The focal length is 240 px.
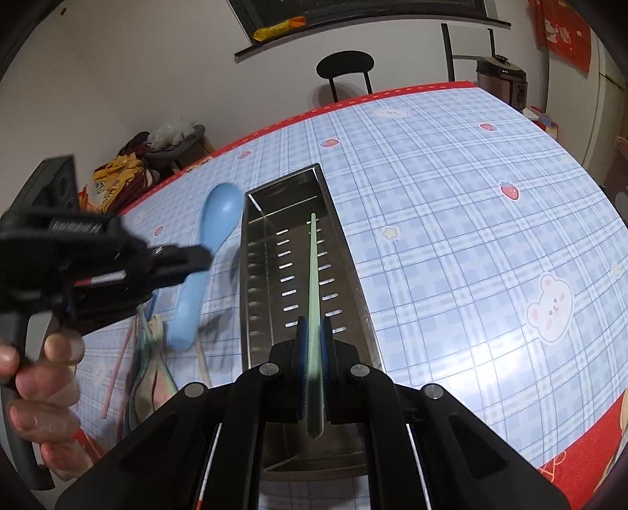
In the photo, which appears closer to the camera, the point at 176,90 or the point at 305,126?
the point at 305,126

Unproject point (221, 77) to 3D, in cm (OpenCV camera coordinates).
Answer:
(-44.0, -88.6, 85.3)

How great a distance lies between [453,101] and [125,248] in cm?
53.3

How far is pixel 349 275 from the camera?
0.558ft

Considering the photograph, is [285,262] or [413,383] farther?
[285,262]

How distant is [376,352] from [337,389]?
69 millimetres

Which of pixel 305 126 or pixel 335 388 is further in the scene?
pixel 305 126

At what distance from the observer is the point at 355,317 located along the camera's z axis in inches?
7.54

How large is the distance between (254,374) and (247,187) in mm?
333

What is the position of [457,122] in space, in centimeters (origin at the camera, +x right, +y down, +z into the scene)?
(23.4, -22.3, 29.1)

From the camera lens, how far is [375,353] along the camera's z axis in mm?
135

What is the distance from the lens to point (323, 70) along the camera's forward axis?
31.12 inches

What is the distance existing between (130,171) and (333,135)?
890 mm

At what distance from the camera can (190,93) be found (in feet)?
2.88

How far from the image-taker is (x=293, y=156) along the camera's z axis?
364mm

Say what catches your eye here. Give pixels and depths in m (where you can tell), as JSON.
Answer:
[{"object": "rice cooker", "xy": [502, 82]}, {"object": "blue spoon", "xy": [214, 239], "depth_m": 0.181}, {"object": "black chair", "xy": [345, 67], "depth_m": 0.755}, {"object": "pale green chopstick", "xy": [314, 283]}, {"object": "steel perforated utensil holder", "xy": [267, 251], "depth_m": 0.262}]

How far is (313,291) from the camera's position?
0.15 metres

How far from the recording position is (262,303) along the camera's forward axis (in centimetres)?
21.5
